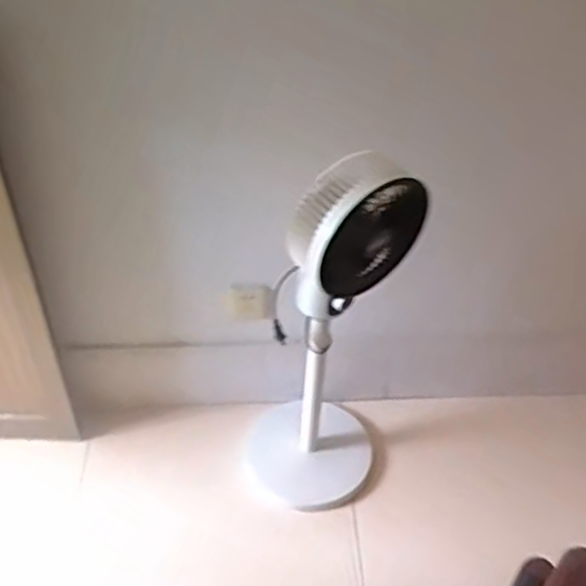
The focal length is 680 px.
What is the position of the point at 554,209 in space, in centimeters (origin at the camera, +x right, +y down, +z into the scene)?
(68.7, -22.0, 180.2)

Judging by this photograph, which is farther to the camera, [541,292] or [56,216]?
[541,292]

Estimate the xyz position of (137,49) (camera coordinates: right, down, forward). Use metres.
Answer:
(-0.306, -0.481, 1.359)

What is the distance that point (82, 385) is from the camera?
1.600m

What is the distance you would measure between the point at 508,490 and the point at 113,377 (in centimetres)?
95.7

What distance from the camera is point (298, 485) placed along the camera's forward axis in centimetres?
147.0

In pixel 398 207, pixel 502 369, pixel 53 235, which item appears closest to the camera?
pixel 398 207

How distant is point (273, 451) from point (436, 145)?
2.773 ft

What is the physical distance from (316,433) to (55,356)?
2.023 ft

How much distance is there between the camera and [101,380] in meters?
1.615

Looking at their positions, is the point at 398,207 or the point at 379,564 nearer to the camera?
the point at 398,207

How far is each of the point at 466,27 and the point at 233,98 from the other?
580 millimetres

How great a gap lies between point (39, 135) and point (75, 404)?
643 mm

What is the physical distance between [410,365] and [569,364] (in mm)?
490

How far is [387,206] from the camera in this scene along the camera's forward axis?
104.0cm

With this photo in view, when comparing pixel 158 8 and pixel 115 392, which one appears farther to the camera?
pixel 115 392

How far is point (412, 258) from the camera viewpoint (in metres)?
1.680

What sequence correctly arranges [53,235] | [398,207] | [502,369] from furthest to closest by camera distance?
[502,369] → [53,235] → [398,207]

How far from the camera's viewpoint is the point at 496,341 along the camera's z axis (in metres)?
1.807

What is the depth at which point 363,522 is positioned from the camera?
1.440m

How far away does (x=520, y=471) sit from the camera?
1.611m

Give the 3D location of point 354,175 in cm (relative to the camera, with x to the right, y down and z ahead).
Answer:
(9.3, -17.6, 103.7)

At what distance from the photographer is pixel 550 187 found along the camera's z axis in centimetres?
179.3
